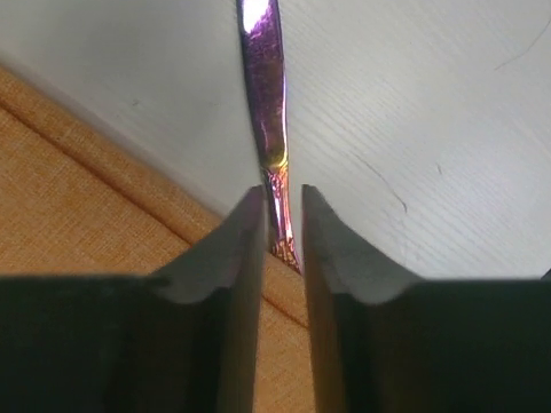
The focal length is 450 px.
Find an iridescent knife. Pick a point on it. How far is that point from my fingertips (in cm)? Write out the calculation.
Where the fingertips would meet: at (284, 205), depth ≈ 14.9 cm
Iridescent knife: at (259, 26), depth ≈ 21.1 cm
Forward = object depth − fingertip depth = 21.1 − 14.9 = 6.2 cm
Right of the fingertips ≈ -1.3 cm
Down from the fingertips ≈ -7.8 cm
Straight-line distance = √(forward² + right² + down²) = √(6.2² + (-1.3)² + (-7.8)²) = 10.0 cm
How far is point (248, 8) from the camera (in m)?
0.209
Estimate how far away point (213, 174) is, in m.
0.234
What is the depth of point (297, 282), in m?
0.247
